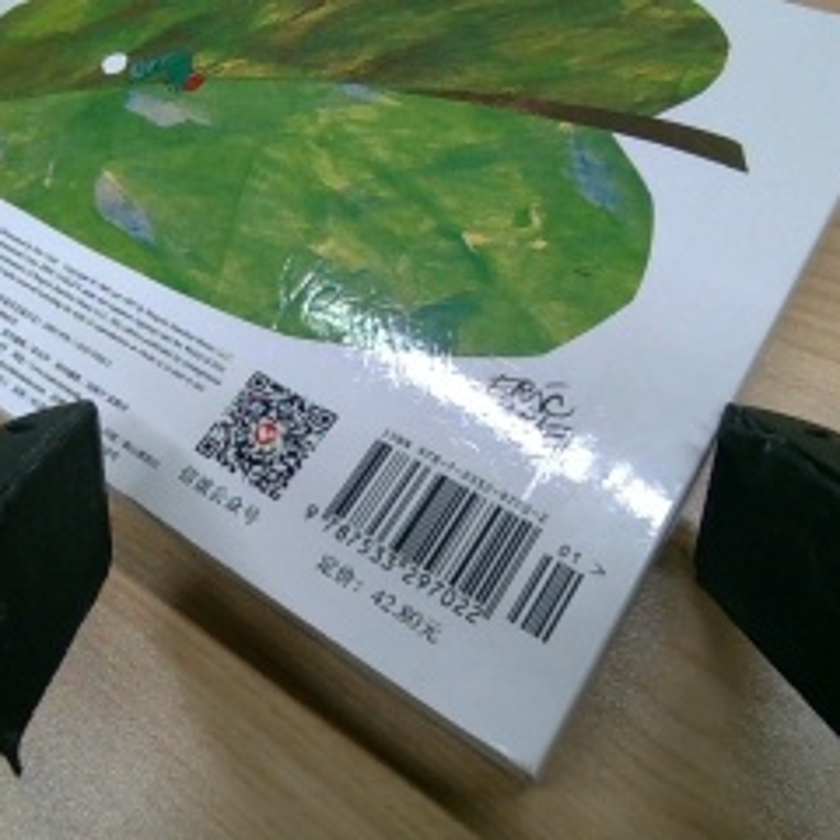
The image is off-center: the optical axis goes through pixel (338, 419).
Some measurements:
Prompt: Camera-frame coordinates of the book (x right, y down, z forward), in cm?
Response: 0.8, -2.5, 10.5

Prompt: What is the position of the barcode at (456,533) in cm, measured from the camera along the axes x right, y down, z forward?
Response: 1.3, 1.3, 8.6

